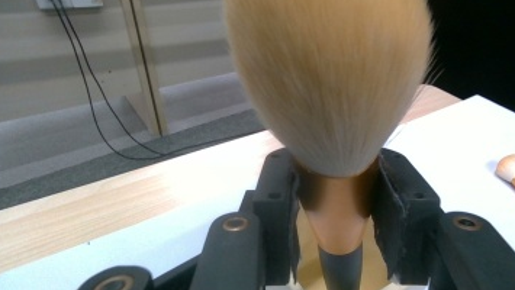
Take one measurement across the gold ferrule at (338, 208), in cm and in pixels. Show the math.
Physical size ≈ 2.0 cm
Endpoints: (305, 211), (370, 206)
Apparent size = √((370 - 305)² + (211 - 206)²) = 65 px
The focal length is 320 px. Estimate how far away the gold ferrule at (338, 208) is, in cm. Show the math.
Depth = focal length × physical size / apparent size = 320 × 2.0 / 65 = 9.8 cm
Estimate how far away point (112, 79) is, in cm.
117.2
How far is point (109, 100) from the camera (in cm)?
120.0
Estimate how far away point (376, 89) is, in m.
0.066
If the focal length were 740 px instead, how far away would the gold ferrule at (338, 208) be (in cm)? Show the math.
Depth = focal length × physical size / apparent size = 740 × 2.0 / 65 = 22.8 cm
